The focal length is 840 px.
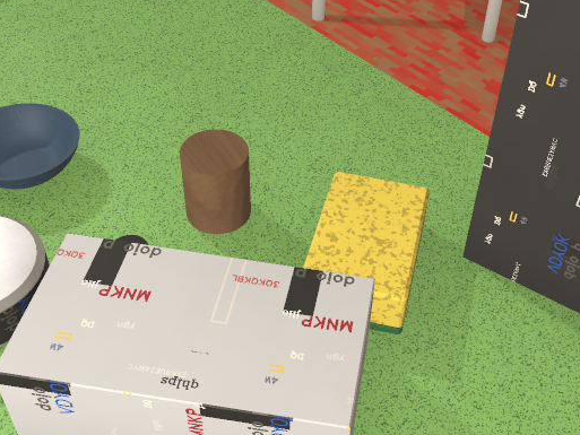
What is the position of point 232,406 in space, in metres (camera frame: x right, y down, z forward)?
(-0.027, 0.091, 0.411)

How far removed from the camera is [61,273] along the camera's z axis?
0.47 metres

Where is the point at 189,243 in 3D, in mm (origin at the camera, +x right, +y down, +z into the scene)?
(-66, 17, 568)

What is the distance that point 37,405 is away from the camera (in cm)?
44.1

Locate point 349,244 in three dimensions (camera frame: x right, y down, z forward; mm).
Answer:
(37, 17, 520)

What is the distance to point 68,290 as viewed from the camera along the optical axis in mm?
461

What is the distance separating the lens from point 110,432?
44.8 centimetres

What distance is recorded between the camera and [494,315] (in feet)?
1.72

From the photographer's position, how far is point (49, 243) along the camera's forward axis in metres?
0.57

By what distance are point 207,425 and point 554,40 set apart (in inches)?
10.29

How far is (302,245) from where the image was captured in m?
0.57

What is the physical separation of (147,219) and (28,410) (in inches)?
6.74

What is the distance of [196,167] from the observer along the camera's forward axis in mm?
539

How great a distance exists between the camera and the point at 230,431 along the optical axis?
0.42 meters
